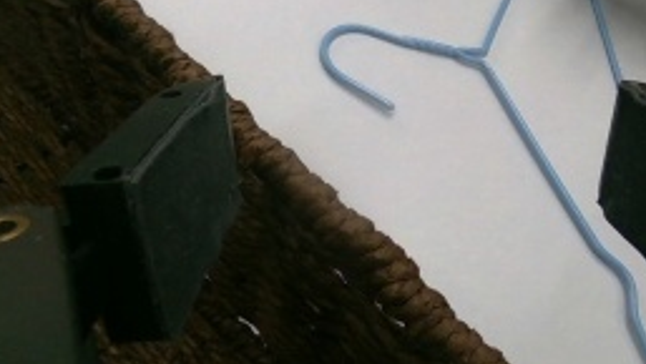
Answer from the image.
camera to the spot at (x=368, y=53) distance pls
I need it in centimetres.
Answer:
about 30.6 cm
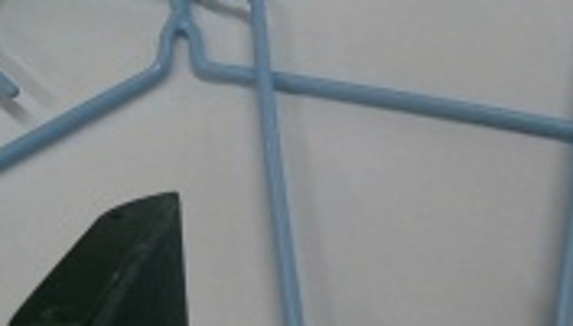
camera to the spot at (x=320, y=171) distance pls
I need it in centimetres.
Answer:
about 19.0 cm
